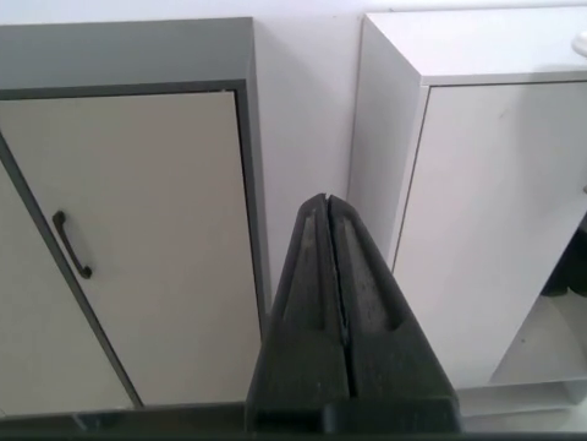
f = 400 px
From this vantage point, how far off is the point at column 89, row 290? Report lengths in centimetres.
=> The camera is 43.2 centimeters from the point at column 89, row 290.
The point at column 94, row 250 is how far from the camera? Report lengths in centimetres.
=> Roughly 40.4 centimeters from the viewpoint.
Is the point at column 538, row 420 farther from the camera than the point at column 99, row 188? Return a boolean.
=> true
Distance to the point at column 242, row 366 exceeds distance to the point at column 120, row 319 by how much? Report lengths in centimetres.
=> Approximately 6.9 centimeters.
Could you tell me how far apart the point at column 99, row 188 and the point at column 582, row 108 really are? Report lengths in centimetres.
=> The distance is about 43.3 centimeters.
